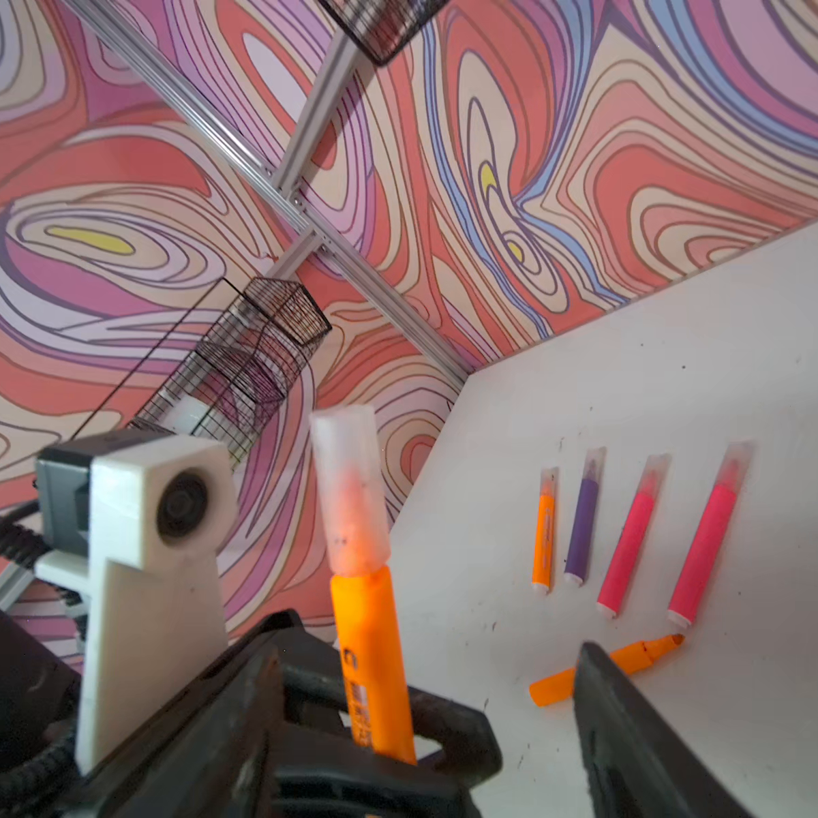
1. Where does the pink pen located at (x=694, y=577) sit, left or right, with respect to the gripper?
That's right.
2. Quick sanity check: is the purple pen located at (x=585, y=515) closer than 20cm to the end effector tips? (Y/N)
N
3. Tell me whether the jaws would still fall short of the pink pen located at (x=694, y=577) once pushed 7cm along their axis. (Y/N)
Y
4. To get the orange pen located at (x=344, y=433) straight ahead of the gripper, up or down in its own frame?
Go up.
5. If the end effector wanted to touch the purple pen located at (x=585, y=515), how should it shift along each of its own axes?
You'd move 15.3cm right, 18.1cm down and 26.5cm forward.
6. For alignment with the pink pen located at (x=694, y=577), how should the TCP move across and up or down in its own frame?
Go 18.5cm right and 14.4cm down.
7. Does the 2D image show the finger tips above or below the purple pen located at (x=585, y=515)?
In the 2D image, the finger tips are below the purple pen located at (x=585, y=515).
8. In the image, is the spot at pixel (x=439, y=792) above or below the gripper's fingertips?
In the image, the spot at pixel (x=439, y=792) is below the gripper's fingertips.
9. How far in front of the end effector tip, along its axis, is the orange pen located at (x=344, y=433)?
Around 3.0cm forward.
